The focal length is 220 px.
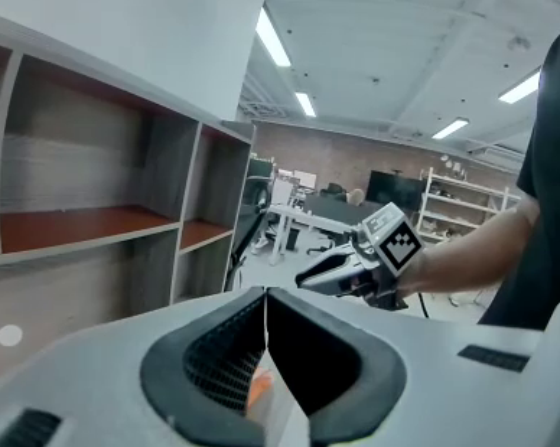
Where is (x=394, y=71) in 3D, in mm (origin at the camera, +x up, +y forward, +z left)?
(2037, 2412, -1663)

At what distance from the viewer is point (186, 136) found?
0.379 meters

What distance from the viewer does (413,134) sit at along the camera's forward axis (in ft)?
14.069

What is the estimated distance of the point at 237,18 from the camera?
50.6cm

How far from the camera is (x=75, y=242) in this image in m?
0.218

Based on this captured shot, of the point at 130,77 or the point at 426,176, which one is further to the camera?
the point at 426,176

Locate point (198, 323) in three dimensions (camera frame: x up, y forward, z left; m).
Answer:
(-0.040, 0.081, 0.031)

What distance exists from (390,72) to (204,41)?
316.7cm

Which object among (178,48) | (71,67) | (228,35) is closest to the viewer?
(71,67)

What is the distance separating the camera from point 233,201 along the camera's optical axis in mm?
657

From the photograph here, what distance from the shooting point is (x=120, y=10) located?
21.2 centimetres

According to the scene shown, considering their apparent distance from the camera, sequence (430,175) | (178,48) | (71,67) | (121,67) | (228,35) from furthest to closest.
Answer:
1. (430,175)
2. (228,35)
3. (178,48)
4. (121,67)
5. (71,67)

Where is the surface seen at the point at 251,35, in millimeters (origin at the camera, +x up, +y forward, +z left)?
(690, 616, 94)

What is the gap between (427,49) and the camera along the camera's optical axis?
175.4 cm

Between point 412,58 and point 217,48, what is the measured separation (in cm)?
282.0

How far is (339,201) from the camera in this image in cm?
267.0

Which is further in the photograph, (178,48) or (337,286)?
(178,48)

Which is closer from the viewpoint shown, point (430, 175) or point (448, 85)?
point (448, 85)

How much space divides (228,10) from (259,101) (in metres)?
4.024

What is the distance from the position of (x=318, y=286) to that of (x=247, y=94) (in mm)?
4467

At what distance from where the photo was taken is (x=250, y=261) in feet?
9.559

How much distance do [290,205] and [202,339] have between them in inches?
116.04

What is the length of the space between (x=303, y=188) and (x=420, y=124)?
2.970 metres
